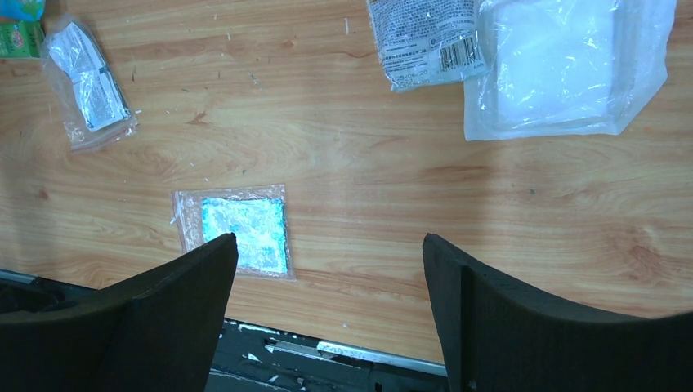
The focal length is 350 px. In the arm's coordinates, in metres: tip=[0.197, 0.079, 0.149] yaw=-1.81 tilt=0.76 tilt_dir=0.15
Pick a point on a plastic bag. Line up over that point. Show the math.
Plastic bag: at (576, 51)
Where the gripper would land: (395, 190)
Error right in the image ≈ 0.108 m
Error up in the image ≈ 0.092 m
Image right, in the arm's axes = (cos(yaw), sin(yaw)) = (cos(-1.81), sin(-1.81)) = (-0.237, -0.972)
Image up, in the arm's axes = (-sin(yaw), cos(yaw)) = (0.972, -0.237)
Move = error right × image right + error up × image up = 0.108 × (-0.237, -0.972) + 0.092 × (0.972, -0.237) = (0.064, -0.127) m
Goal = tip + move = (0.197, 0.079) + (0.064, -0.127) = (0.261, -0.048) m
Length of the move = √(0.064² + (-0.127)²) = 0.142 m
Lined up already (within 0.02 m)? 0.142 ≥ 0.02, so no
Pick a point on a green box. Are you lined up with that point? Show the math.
Green box: at (20, 33)
Where the gripper would land: (395, 190)
Error right in the image ≈ -0.380 m
Error up in the image ≈ 0.142 m
Image right, in the arm's axes = (cos(yaw), sin(yaw)) = (cos(-1.81), sin(-1.81)) = (-0.237, -0.972)
Image up, in the arm's axes = (-sin(yaw), cos(yaw)) = (0.972, -0.237)
Move = error right × image right + error up × image up = -0.380 × (-0.237, -0.972) + 0.142 × (0.972, -0.237) = (0.228, 0.336) m
Goal = tip + move = (0.197, 0.079) + (0.228, 0.336) = (0.425, 0.415) m
Length of the move = √(0.228² + 0.336²) = 0.406 m
Lined up (within 0.02 m)? 0.406 ≥ 0.02, so no
